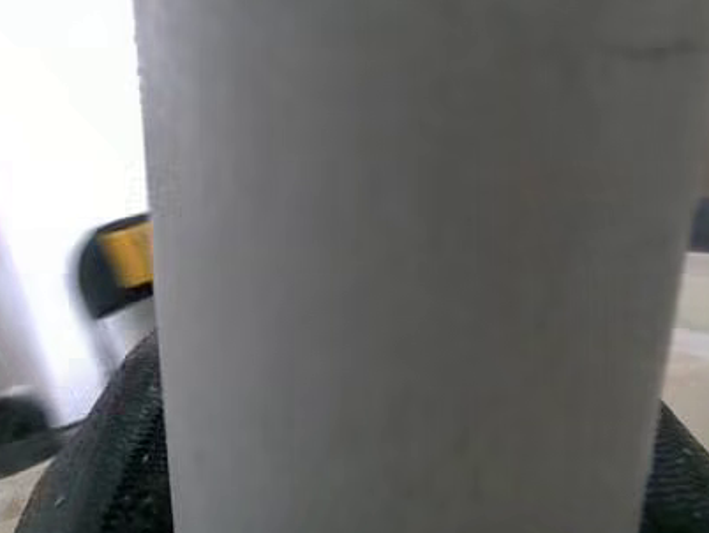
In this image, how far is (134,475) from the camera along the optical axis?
6.2 centimetres

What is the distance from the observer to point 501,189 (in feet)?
0.182

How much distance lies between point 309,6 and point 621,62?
0.023 metres

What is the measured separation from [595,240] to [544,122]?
0.035ft

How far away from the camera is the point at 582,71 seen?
0.176 ft

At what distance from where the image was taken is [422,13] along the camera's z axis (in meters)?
0.051

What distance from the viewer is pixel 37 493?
0.209ft

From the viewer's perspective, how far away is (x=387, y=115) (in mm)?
53

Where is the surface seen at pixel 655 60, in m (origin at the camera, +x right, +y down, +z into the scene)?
(0.022, -0.015, 0.055)

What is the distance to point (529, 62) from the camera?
5.3 cm

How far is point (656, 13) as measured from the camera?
5.4cm

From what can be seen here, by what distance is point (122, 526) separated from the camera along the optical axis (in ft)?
0.193

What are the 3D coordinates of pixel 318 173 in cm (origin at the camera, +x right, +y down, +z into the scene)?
(-0.3, -0.7, 5.5)

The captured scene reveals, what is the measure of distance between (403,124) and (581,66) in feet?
0.044

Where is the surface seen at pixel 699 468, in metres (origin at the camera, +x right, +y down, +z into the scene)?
(0.032, 0.019, 0.072)
